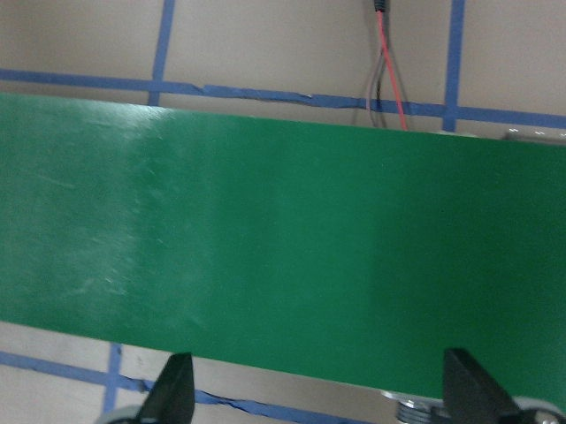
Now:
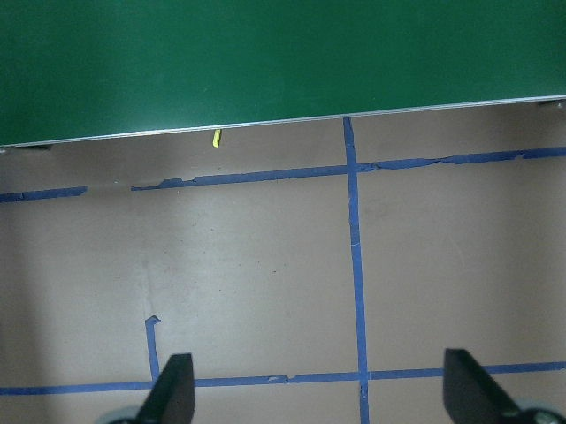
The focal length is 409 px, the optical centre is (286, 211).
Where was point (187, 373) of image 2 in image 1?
on the gripper
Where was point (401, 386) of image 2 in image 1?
out of view
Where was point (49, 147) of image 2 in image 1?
out of view
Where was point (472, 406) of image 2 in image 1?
on the gripper
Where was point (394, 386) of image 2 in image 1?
out of view
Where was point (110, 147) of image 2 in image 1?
out of view
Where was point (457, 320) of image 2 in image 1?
out of view
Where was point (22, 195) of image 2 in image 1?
out of view
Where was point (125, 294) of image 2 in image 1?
out of view
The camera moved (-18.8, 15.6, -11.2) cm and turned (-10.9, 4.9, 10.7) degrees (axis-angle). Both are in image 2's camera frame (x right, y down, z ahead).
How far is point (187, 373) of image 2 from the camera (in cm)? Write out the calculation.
Same point in image 1: it moves with the camera, so can't triangulate
Depth ≈ 13.6 cm
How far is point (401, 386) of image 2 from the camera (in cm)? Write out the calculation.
Same point in image 1: out of view, so can't triangulate
Depth ≈ 48.0 cm
